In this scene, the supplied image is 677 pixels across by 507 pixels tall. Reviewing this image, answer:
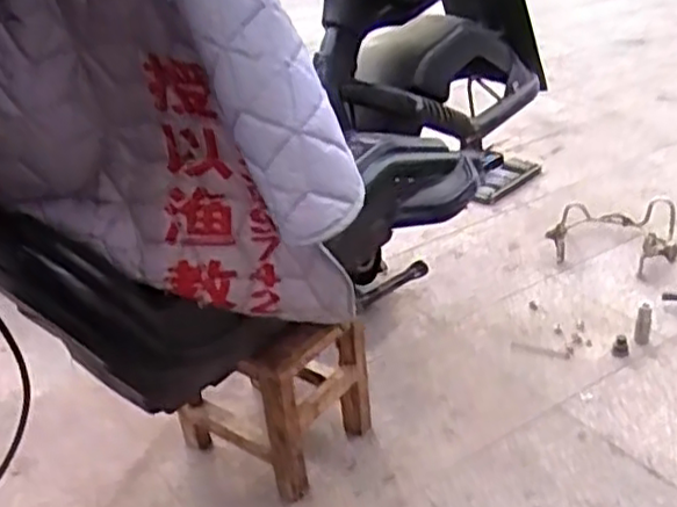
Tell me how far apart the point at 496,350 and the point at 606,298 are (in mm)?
296

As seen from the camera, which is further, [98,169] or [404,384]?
[404,384]

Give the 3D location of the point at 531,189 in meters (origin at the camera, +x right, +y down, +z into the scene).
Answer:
(0.520, -0.172, 2.060)

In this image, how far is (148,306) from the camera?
0.88 m

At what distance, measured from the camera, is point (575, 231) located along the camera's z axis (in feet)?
5.93

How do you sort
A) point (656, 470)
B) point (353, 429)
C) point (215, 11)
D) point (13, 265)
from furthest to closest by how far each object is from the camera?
point (353, 429) → point (656, 470) → point (13, 265) → point (215, 11)

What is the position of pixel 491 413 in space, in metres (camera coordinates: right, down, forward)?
(0.259, 0.271, 1.294)

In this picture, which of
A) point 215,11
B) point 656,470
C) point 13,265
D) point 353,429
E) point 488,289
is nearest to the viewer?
point 215,11

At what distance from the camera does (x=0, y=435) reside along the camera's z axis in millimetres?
1467

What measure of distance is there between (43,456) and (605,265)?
1187 millimetres

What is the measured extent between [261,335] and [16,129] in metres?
0.39

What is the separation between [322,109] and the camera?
0.67 m

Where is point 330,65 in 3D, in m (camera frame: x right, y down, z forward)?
(-0.012, -0.284, 1.164)

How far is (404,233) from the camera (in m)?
1.82

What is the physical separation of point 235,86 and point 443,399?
78.5cm

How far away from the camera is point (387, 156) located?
3.652 feet

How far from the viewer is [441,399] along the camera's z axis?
4.369 feet

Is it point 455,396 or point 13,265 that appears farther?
point 455,396

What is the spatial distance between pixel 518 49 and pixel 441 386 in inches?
25.16

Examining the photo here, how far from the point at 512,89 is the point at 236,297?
750 mm

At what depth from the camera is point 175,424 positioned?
1.34 metres

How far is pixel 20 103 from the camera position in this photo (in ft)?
2.60

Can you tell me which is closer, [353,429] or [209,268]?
[209,268]
